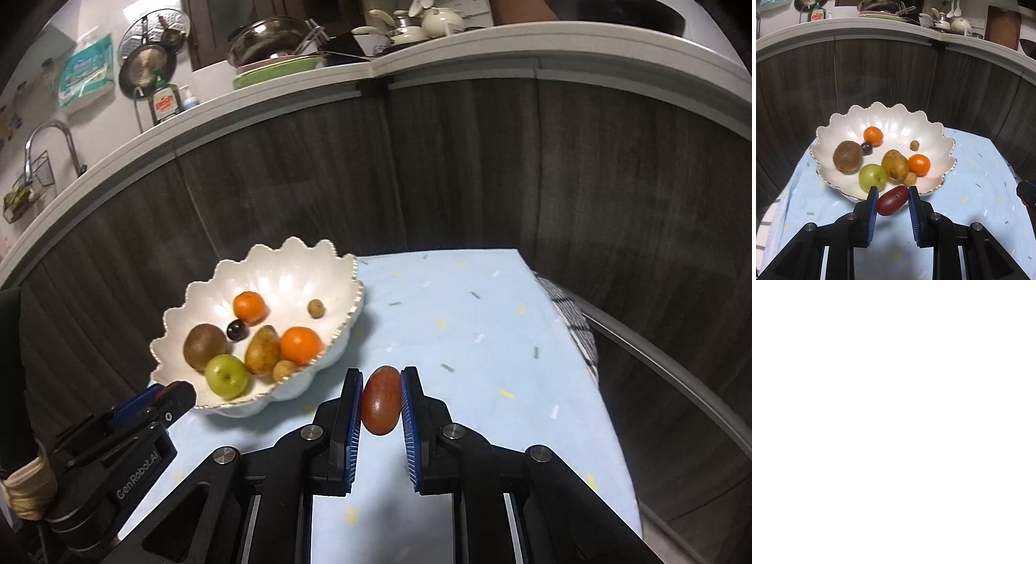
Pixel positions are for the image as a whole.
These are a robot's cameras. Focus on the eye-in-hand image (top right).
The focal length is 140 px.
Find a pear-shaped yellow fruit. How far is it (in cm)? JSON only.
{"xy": [895, 164], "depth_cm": 23.3}
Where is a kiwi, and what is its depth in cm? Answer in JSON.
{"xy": [847, 156], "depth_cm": 23.8}
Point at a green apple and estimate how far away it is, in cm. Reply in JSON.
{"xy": [872, 177], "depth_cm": 21.4}
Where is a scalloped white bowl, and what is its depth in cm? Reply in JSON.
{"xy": [849, 127], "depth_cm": 33.3}
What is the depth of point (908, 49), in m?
0.42
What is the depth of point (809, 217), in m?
0.19
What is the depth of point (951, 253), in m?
0.05
